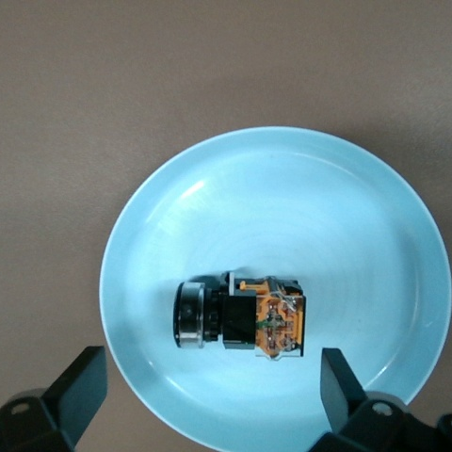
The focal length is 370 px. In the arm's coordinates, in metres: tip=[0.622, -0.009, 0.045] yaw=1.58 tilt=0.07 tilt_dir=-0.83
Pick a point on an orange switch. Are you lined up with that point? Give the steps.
Orange switch: pixel (243, 317)
Where the gripper would land: (218, 346)
Gap right in the image ≈ 0.013 m
Gap up in the image ≈ 0.016 m
Image right, in the arm's axes = (cos(yaw), sin(yaw)) = (cos(1.58), sin(1.58)) = (-0.009, 1.000)
Image up, in the arm's axes = (-sin(yaw), cos(yaw)) = (-1.000, -0.009)
Move = gap right · image right + gap up · image up = 0.013 · (-0.009, 1.000) + 0.016 · (-1.000, -0.009) = (-0.016, 0.013) m
New position = tip + move = (0.622, -0.009) + (-0.016, 0.013) = (0.606, 0.004) m
Distance to move = √((-0.016)² + 0.013²) = 0.021 m
Lined up (within 0.02 m)? 0.021 ≥ 0.02, so no
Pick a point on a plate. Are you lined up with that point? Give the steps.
Plate: pixel (309, 208)
Where the gripper would land: (218, 346)
Gap right in the image ≈ 0.049 m
Gap up in the image ≈ 0.068 m
Image right, in the arm's axes = (cos(yaw), sin(yaw)) = (cos(1.58), sin(1.58)) = (-0.009, 1.000)
Image up, in the arm's axes = (-sin(yaw), cos(yaw)) = (-1.000, -0.009)
Move = gap right · image right + gap up · image up = 0.049 · (-0.009, 1.000) + 0.068 · (-1.000, -0.009) = (-0.068, 0.048) m
New position = tip + move = (0.622, -0.009) + (-0.068, 0.048) = (0.554, 0.039) m
Distance to move = √((-0.068)² + 0.048²) = 0.083 m
Lined up (within 0.02 m)? 0.083 ≥ 0.02, so no
